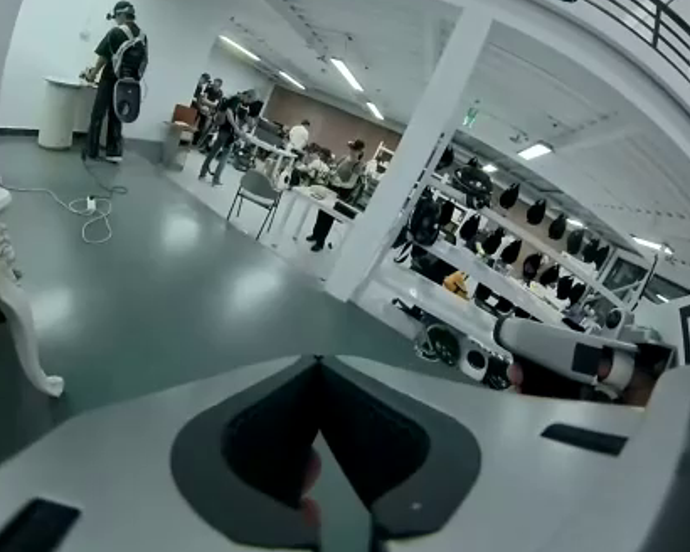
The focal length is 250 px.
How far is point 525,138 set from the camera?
2.84m

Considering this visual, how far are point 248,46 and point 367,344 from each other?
5.70 metres

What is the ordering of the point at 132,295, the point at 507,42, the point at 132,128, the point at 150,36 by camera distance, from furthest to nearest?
1. the point at 132,128
2. the point at 150,36
3. the point at 507,42
4. the point at 132,295

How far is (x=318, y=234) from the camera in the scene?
3.36 meters

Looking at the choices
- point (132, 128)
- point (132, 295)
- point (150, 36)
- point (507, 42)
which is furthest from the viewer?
point (132, 128)

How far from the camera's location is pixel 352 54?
3.13 m

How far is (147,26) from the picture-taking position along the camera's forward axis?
166.8 cm

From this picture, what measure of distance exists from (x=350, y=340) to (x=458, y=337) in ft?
3.50

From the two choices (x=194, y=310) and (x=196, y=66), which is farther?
(x=196, y=66)

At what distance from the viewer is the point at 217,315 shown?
51.80 inches

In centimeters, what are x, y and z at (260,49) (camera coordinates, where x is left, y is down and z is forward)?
(168.8, -456.0, 370.4)

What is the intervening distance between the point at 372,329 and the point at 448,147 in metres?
1.71

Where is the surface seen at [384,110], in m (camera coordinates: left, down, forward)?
(-0.896, -3.446, 4.589)

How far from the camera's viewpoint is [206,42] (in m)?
2.55

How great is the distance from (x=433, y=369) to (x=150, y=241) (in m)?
2.21

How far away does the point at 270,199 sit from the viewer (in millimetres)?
2611

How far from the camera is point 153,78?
89.99 inches

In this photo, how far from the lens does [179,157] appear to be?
127.87 inches

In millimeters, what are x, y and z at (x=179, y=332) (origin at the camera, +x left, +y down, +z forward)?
(794, 301, 1098)

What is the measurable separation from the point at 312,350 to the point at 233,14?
214.48 inches

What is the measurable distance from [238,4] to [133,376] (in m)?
4.97

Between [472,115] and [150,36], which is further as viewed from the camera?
[150,36]

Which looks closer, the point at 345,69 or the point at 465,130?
the point at 465,130
